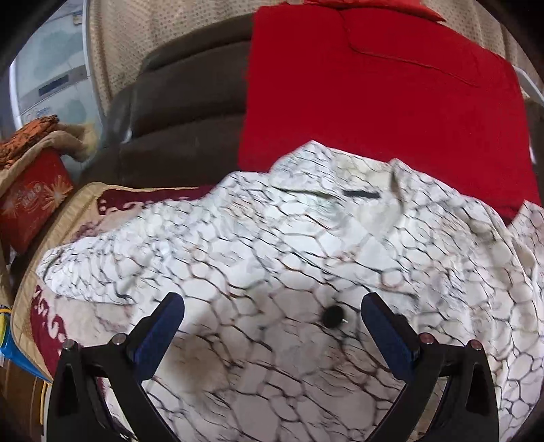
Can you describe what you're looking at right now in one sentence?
My two dark gripper fingers are held over a patterned white garment spread out on a dark sofa, with a large piece of red fabric behind it.
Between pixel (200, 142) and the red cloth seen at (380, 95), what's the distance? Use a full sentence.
Between pixel (200, 142) and the red cloth seen at (380, 95), the distance is 0.443 m.
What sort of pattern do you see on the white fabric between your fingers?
Dark, crackle-like lines with small floral clusters
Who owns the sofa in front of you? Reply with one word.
Unknown
